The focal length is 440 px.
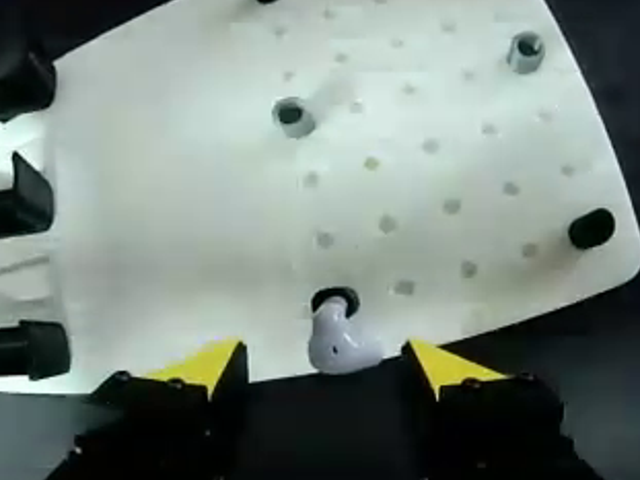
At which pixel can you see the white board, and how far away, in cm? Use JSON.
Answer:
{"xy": [404, 153], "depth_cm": 13.3}

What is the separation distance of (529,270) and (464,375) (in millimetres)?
48

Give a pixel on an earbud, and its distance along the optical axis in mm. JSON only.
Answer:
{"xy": [336, 336], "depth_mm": 102}

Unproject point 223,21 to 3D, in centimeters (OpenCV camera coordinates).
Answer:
(-4.0, -8.6, 15.6)

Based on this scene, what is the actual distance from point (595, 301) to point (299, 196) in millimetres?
103

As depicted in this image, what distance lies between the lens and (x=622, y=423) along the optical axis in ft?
0.367

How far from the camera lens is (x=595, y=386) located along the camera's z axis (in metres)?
0.116

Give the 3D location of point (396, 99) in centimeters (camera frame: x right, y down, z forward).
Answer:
(2.5, -4.5, 13.6)

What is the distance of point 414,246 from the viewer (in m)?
0.130

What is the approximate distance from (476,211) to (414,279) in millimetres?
28

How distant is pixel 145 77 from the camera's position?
0.162 metres

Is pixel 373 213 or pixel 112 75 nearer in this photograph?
pixel 373 213

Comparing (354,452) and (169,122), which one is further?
(169,122)

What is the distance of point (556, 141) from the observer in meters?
0.122

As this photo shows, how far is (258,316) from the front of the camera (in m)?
0.139

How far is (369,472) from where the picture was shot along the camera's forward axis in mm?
130

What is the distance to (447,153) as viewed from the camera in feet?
0.427

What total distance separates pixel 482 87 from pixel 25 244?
20.0 cm

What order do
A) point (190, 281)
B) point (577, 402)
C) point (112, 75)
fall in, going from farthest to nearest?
point (112, 75)
point (190, 281)
point (577, 402)
